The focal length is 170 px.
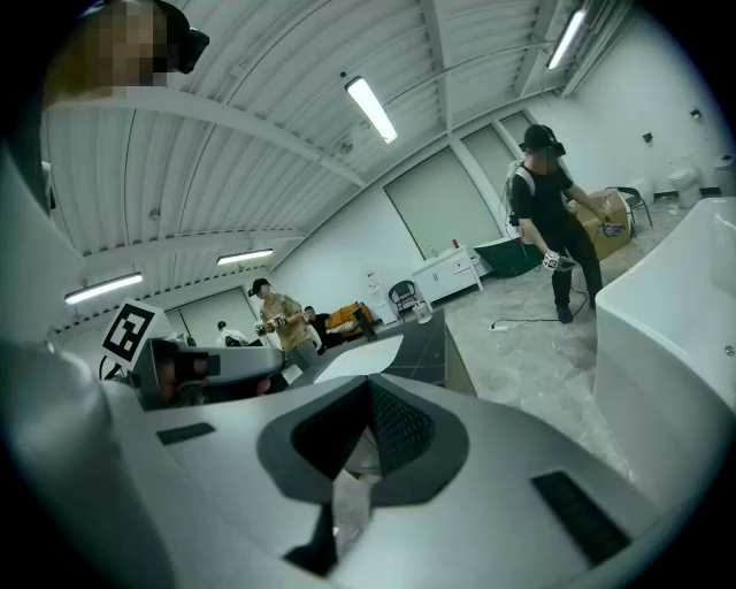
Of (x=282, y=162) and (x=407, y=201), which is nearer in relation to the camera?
(x=282, y=162)

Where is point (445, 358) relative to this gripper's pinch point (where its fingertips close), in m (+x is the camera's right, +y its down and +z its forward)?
(0.217, 0.130, 0.325)

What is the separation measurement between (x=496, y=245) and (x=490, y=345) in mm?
1686

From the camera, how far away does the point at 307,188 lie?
8.638 feet

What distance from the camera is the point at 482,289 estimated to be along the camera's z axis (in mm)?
2592

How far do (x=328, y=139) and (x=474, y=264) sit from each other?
311.2cm

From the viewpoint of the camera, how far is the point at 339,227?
3798mm

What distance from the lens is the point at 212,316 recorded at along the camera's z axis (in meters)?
3.42

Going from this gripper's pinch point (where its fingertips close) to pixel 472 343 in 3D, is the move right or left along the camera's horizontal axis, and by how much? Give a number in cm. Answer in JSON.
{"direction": "right", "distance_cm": 104.8}

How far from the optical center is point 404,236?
3.37 metres

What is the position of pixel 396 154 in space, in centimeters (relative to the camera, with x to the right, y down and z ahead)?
(52.4, -254.5, 274.3)

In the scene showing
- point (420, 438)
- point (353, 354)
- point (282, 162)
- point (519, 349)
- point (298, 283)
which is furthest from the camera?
point (298, 283)

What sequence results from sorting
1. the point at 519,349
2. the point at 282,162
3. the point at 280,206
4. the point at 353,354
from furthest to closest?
the point at 280,206 > the point at 282,162 > the point at 519,349 > the point at 353,354

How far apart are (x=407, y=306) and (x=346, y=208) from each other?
8.299 feet

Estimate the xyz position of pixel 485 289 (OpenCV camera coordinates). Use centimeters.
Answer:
(194.1, -2.4, 254.8)

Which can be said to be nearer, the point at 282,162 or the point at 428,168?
the point at 282,162

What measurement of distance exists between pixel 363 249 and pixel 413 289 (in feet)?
4.52

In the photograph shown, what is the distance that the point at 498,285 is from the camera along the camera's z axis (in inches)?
93.04

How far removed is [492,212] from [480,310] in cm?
196.7

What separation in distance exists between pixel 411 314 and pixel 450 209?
218.0cm

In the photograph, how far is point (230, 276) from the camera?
3.98 meters

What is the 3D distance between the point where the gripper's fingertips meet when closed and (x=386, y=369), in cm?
49.0

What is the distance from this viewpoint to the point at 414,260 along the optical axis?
341.3cm

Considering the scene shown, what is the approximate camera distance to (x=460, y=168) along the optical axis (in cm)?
267.8

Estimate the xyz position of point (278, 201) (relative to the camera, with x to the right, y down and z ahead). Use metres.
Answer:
(-1.511, -1.507, 2.571)

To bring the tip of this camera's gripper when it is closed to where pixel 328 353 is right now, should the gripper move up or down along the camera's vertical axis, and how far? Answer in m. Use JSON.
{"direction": "down", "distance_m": 0.371}

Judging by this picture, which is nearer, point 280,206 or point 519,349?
point 519,349
